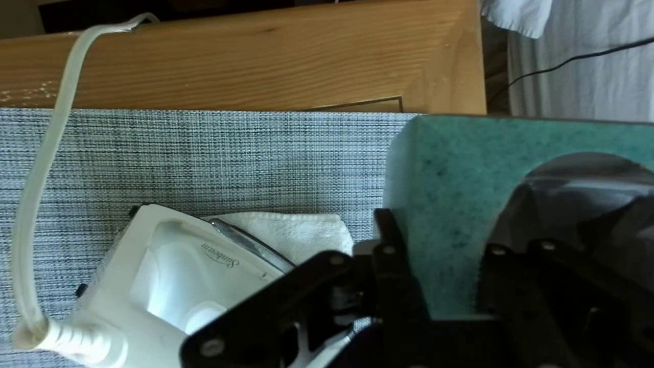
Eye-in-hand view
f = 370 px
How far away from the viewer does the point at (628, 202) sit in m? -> Maybe 0.149 metres.
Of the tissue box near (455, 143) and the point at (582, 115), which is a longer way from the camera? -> The point at (582, 115) is further.
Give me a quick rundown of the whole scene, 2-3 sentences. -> A black gripper is at a teal box with an oval opening and clear film, over a grey woven mat. A white plastic device with a pale flexible tube sits on the mat next to a folded white cloth or tissue. There's a wooden edge across the top, with pale fabric and a dark cable at the top right.
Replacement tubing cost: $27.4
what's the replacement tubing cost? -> The replacement tubing costs $27.4.
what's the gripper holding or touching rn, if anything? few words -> A teal box with an oval opening
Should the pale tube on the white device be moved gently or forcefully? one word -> Gently
